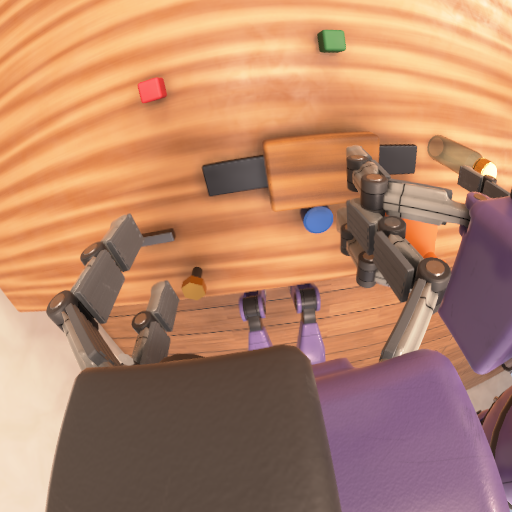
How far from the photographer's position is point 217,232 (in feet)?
1.42

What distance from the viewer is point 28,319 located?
1.14 meters

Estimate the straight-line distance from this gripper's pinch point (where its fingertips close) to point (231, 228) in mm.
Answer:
281

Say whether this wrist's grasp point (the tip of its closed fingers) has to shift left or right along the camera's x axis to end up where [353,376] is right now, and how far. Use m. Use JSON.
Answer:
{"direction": "right", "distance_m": 0.021}

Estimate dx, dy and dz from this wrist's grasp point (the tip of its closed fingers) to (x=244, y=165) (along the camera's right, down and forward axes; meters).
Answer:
(-0.012, -0.118, 0.201)

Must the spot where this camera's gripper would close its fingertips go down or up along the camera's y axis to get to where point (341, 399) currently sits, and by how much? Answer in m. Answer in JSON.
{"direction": "down", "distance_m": 0.033}

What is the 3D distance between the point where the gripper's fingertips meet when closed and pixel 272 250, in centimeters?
30.9

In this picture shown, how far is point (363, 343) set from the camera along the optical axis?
201.7cm

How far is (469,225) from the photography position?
94 mm

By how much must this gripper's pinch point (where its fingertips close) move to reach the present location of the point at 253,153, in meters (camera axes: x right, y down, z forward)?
(0.000, -0.138, 0.202)

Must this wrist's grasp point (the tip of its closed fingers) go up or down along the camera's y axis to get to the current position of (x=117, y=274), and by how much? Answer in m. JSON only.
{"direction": "down", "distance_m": 0.019}

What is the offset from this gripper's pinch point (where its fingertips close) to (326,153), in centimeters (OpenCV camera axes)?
(9.5, -12.3, 15.8)

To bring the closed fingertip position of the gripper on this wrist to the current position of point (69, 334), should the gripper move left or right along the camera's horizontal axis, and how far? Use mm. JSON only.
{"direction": "left", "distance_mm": 64}

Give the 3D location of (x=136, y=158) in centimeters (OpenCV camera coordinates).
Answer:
(-18.0, -14.7, 34.7)

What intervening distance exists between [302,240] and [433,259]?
1.187 feet

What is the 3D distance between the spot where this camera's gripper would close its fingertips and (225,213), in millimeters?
269

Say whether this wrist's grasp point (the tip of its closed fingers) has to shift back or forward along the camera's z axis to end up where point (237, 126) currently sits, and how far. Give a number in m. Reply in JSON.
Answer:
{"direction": "forward", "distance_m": 0.177}

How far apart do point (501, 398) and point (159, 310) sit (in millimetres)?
277

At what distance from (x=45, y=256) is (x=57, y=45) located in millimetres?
422

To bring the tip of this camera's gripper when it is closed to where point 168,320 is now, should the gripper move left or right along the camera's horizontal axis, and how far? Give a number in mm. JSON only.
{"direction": "left", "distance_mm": 52}
